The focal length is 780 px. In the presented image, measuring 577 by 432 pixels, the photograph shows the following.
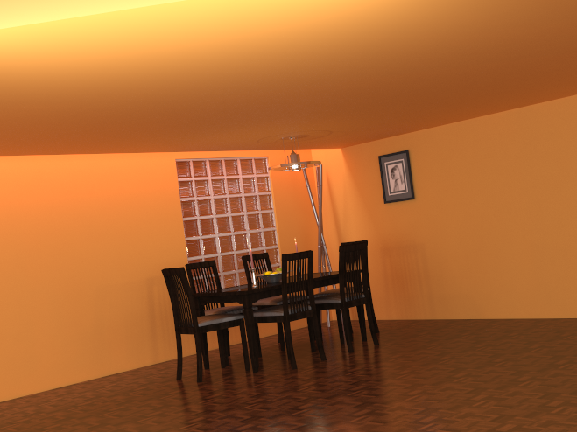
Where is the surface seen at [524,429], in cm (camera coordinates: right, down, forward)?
(98, 89, 319)

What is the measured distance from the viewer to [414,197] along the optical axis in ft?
23.1

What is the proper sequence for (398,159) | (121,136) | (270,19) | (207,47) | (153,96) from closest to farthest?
1. (270,19)
2. (207,47)
3. (153,96)
4. (121,136)
5. (398,159)

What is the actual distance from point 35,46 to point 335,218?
17.1 feet

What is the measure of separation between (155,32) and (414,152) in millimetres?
4491

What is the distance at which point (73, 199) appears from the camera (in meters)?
6.20

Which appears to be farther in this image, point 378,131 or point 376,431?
point 378,131

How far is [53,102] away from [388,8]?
1.82 metres

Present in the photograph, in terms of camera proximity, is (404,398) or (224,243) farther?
(224,243)

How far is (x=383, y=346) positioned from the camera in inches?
230

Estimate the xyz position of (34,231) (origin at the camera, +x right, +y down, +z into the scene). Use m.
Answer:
(-1.91, 0.12, 5.97)

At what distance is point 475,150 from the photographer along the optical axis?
6.52m

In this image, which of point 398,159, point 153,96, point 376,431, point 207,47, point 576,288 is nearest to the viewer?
point 207,47

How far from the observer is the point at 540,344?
16.5 ft

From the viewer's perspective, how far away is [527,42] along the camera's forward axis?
3.72 metres

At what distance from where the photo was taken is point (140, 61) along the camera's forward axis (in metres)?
3.22

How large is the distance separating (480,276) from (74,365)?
3.39 m

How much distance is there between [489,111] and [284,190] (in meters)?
2.31

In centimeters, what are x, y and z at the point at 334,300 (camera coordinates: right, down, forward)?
(35, 64, 585)

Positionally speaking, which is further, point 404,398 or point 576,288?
point 576,288

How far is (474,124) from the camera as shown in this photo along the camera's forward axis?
21.4ft

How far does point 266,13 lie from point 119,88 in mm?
1206

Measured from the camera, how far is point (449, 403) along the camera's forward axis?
3.81m
